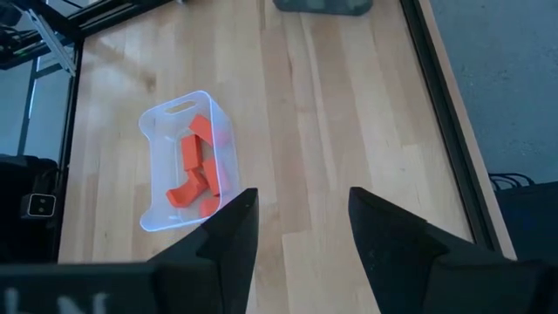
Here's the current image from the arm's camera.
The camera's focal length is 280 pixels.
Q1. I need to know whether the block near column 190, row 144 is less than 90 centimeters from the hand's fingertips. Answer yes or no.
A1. Yes.

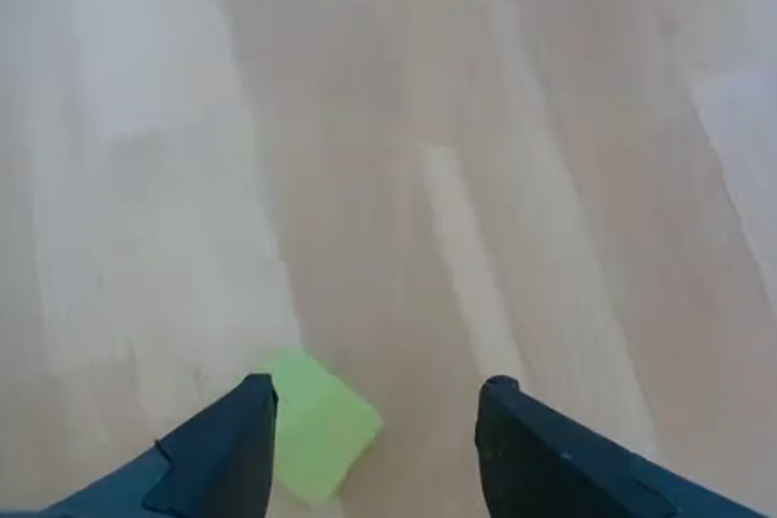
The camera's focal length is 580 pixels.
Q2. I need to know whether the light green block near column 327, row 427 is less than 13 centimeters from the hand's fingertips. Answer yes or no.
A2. Yes.

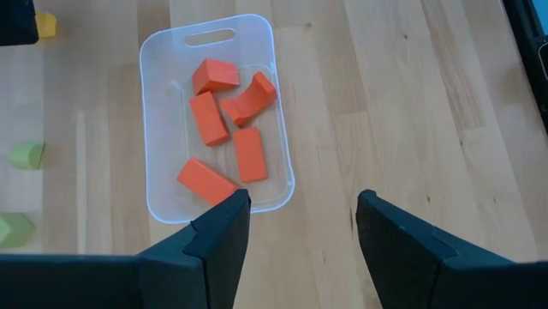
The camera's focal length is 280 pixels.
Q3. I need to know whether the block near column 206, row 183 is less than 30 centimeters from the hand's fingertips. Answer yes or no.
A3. Yes.

